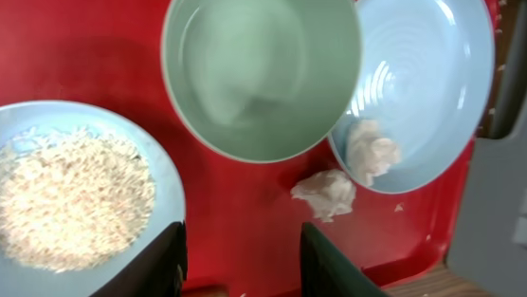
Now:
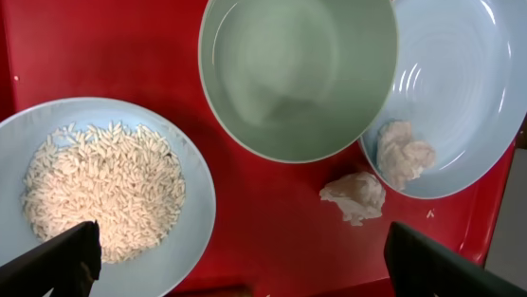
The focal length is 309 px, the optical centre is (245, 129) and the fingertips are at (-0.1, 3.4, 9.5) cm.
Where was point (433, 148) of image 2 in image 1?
[398, 145]
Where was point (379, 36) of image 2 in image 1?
[343, 37]
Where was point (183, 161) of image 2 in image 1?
[153, 163]
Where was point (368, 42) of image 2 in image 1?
[333, 43]
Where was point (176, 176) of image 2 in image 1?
[146, 178]
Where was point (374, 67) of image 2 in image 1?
[339, 68]
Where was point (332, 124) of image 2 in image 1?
[300, 124]
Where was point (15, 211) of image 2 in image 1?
out of view
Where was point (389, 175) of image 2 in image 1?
[357, 171]
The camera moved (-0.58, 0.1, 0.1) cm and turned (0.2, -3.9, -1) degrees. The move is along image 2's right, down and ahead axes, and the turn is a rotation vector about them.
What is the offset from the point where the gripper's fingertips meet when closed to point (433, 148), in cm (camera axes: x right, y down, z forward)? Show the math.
In image 1: (398, 145)
Lens distortion: small
Without the rotation = (398, 145) rotated by (-0.2, 3.9, 1) degrees = (425, 150)
Parallax in x = 425 - 433 = -8 px, too small to triangulate
Depth by eye ≈ 21.3 cm
Right of the camera ≈ 13.1 cm
Down from the camera ≈ 1.4 cm
From the fingertips = (right, down, depth) - fingertips = (13.1, 1.4, 21.3) - (-0.1, 3.4, 9.5) = (13.2, -2.0, 11.8) cm
Is that point where the fingertips would close? no
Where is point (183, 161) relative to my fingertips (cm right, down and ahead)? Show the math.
In image 1: (153, 163)
Lens distortion: small
Without the rotation = (153, 163) rotated by (-0.2, 3.9, 1) degrees = (175, 162)
Parallax in x = 175 - 183 = -8 px, too small to triangulate
Depth by eye ≈ 19.1 cm
Right of the camera = (x - centre x) × depth / focal length = (183 - 245) × 19.1 / 309 = -3.8 cm
Down from the camera = (y - centre y) × depth / focal length = (161 - 129) × 19.1 / 309 = 2.0 cm
From the fingertips = (right, down, depth) - fingertips = (-3.8, 2.0, 19.1) - (-0.1, 3.4, 9.5) = (-3.7, -1.4, 9.6) cm
Is that point where the fingertips would close? no
